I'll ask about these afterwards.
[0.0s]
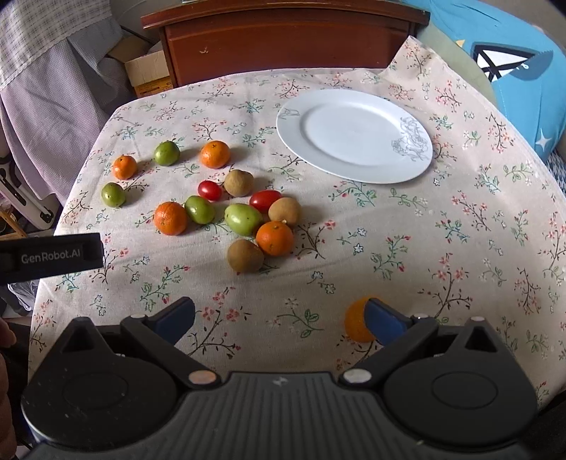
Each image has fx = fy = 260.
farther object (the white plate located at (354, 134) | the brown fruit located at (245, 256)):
The white plate.
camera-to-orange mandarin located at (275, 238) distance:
207 mm.
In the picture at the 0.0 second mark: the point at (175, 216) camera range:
222 mm.
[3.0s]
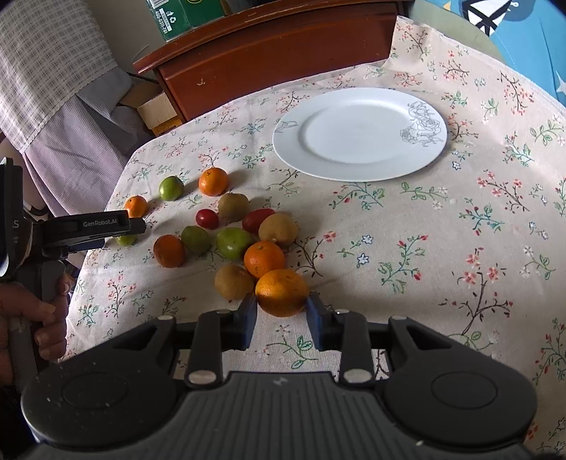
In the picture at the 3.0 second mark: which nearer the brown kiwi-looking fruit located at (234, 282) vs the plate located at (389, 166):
The brown kiwi-looking fruit.
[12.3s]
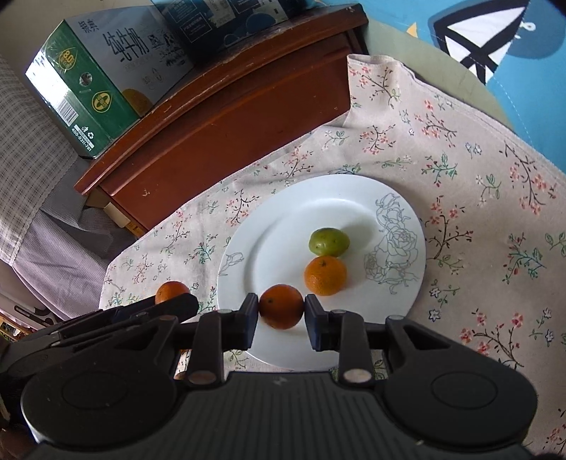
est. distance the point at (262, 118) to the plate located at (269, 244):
177 mm.
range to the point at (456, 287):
166 mm.
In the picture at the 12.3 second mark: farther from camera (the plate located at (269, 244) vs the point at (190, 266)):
The point at (190, 266).
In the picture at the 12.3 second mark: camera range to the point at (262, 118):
332 mm.
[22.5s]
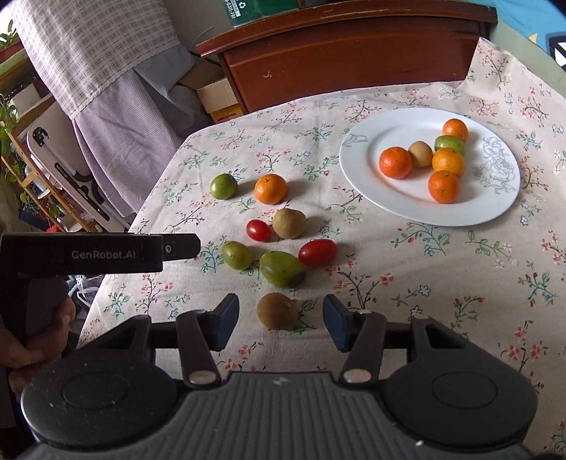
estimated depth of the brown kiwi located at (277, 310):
170 mm.
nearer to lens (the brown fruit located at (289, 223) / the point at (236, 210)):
The brown fruit located at (289, 223).
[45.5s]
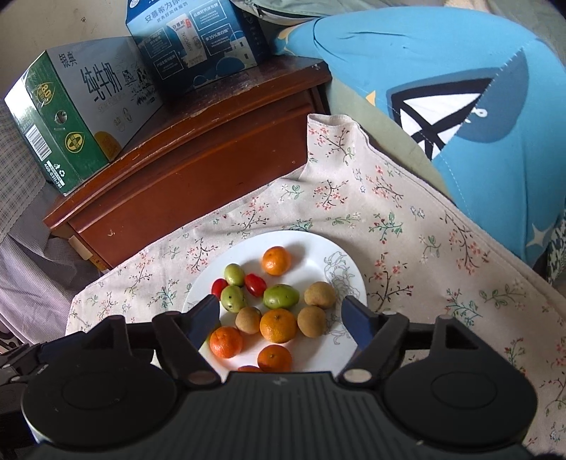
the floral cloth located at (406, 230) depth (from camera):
263 mm.
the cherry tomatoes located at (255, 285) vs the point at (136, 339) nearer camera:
The point at (136, 339).
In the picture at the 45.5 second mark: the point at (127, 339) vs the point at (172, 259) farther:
The point at (172, 259).
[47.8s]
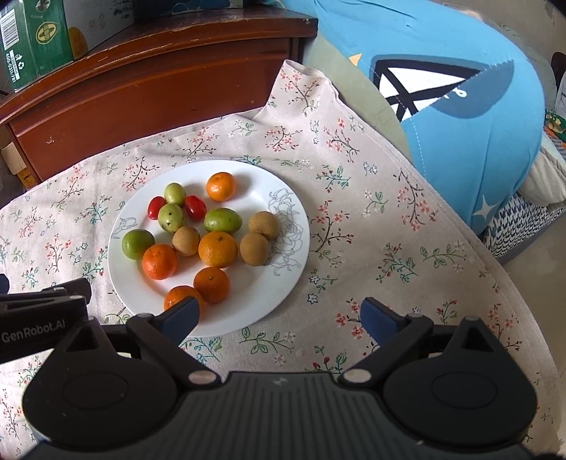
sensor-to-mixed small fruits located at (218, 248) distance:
218 mm.
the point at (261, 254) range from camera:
226 mm.
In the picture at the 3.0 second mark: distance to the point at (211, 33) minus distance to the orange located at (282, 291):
173 mm.
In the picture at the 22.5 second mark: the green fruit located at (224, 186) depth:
294 mm.
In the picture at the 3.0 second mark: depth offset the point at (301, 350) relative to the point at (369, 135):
-109 mm.
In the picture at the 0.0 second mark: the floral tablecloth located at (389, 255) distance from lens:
219 mm.
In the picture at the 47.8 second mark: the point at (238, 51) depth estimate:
280 mm.
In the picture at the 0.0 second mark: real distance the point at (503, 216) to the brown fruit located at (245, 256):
312 mm.
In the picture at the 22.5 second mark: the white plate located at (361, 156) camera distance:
264 mm.
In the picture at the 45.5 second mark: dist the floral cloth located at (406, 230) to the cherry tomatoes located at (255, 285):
175 mm.
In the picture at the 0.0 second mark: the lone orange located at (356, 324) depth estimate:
166 mm.
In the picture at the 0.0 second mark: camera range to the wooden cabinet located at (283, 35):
349 mm.
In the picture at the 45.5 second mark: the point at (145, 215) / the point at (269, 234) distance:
204 mm.
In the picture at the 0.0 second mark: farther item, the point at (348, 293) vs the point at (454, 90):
The point at (454, 90).
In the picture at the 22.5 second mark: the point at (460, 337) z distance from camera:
65 mm.
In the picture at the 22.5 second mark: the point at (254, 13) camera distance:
286 mm.
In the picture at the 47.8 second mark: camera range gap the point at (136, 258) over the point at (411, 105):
44 mm.
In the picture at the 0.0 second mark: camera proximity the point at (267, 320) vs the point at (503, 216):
The point at (267, 320).
